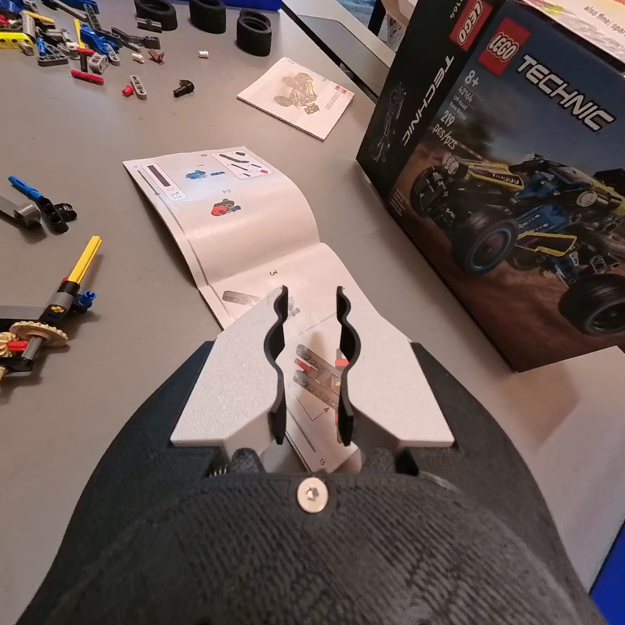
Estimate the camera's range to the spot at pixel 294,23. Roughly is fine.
42 centimeters
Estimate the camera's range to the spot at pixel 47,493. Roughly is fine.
11 centimeters
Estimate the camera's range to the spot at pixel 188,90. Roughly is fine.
26 centimeters
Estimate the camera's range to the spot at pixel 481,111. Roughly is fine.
17 centimeters
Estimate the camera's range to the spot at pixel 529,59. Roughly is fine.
14 centimeters
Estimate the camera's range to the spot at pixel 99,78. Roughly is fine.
23 centimeters
